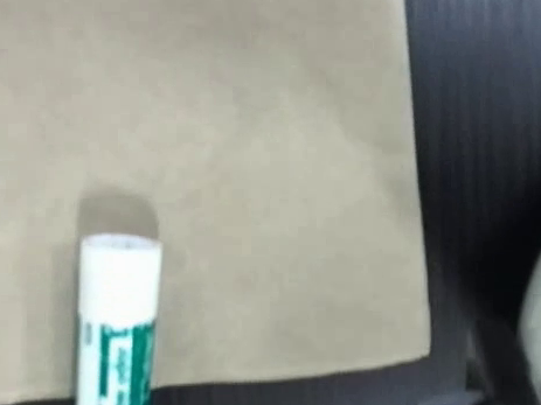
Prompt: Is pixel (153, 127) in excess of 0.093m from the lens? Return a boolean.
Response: True

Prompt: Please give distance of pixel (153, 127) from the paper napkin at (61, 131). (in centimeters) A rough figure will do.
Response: Roughly 2cm.

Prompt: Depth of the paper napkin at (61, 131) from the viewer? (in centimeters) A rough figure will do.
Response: Roughly 21cm.

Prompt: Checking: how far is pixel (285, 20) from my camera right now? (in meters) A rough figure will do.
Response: Roughly 0.20m.

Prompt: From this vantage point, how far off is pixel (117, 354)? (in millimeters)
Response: Roughly 202mm.

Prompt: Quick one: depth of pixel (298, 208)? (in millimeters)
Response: Roughly 211mm.

